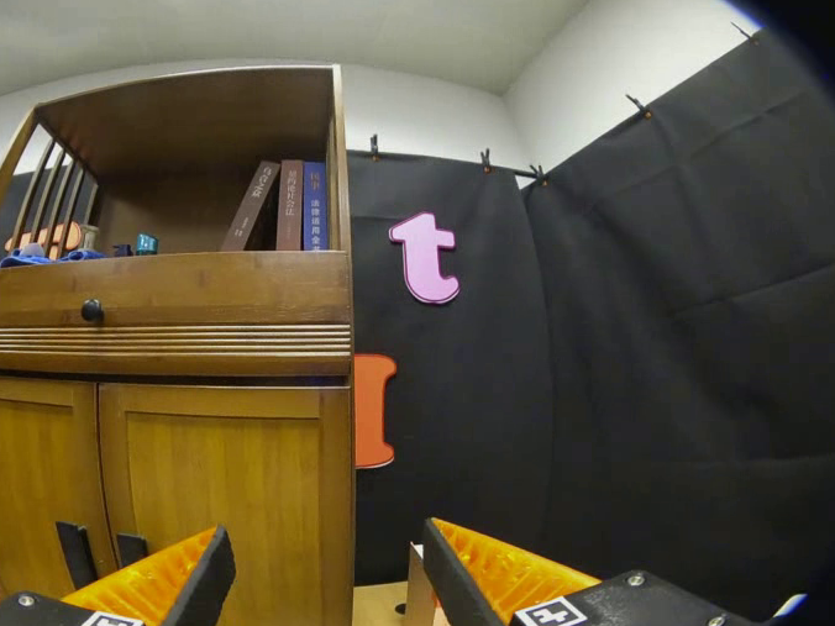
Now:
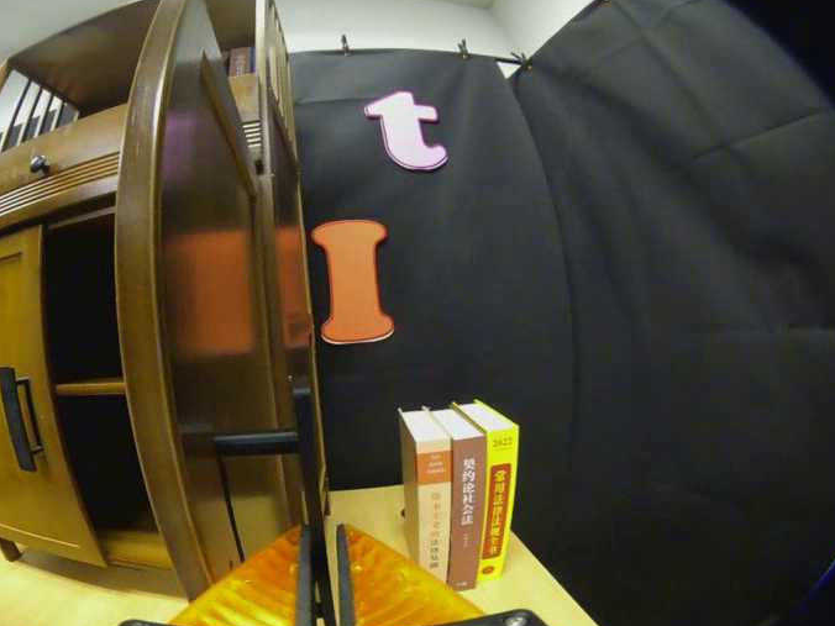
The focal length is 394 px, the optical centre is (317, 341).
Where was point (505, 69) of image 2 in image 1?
[521, 183]
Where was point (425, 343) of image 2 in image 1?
[422, 469]
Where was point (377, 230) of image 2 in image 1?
[389, 365]
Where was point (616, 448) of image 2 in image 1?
[583, 556]
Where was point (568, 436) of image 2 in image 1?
[539, 544]
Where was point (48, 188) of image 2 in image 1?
[103, 342]
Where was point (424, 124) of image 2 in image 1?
[442, 251]
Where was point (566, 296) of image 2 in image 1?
[550, 424]
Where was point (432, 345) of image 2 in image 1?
[429, 470]
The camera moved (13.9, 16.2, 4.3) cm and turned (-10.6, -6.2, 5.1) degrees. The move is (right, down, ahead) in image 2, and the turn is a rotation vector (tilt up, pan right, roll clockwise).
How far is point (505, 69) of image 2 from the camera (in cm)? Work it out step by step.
In image 1: (521, 183)
Lens distortion: too large to triangulate
Estimated depth ≈ 92.2 cm
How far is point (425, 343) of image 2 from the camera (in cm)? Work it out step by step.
In image 1: (422, 469)
Lens distortion: too large to triangulate
Estimated depth ≈ 91.6 cm
